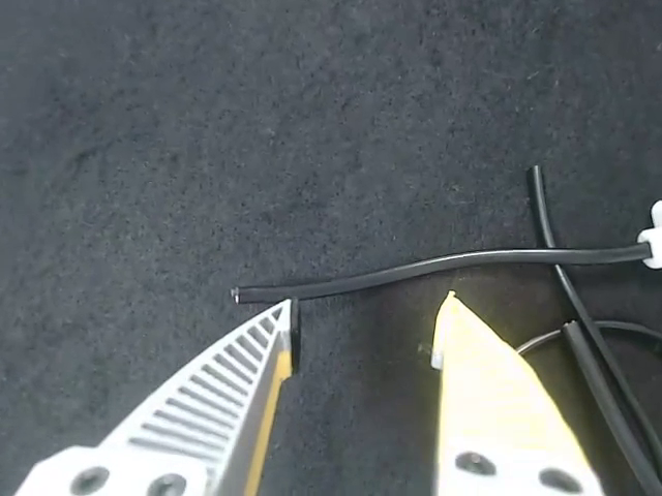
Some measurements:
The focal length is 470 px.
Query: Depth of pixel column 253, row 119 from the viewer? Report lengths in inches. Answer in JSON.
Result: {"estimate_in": 6.5}
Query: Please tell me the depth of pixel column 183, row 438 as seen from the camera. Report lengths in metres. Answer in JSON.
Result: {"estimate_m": 0.081}
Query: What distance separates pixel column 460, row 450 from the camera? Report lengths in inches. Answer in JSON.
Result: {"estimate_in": 3.0}
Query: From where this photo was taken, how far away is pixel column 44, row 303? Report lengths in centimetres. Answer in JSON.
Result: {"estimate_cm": 16.9}
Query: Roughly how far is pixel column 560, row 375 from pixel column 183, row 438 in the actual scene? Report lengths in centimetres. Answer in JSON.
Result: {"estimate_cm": 12.4}
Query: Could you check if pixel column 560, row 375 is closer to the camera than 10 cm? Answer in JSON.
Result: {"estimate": false}
